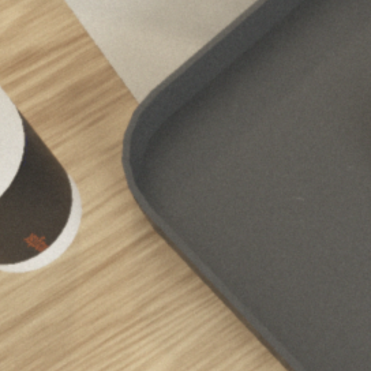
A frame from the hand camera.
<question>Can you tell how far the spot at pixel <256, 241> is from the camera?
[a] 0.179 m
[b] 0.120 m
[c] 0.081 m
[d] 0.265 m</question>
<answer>[d] 0.265 m</answer>
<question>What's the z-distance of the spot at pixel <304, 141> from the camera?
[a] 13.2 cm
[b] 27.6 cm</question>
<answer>[b] 27.6 cm</answer>
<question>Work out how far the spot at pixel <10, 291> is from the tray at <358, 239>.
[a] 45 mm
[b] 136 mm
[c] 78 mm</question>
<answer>[b] 136 mm</answer>
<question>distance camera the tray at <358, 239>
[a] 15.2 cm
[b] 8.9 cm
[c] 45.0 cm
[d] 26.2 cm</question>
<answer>[d] 26.2 cm</answer>
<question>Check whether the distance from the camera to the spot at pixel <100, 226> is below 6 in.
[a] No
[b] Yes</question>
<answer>[a] No</answer>
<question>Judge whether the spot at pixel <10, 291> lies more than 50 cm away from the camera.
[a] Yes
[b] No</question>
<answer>[b] No</answer>
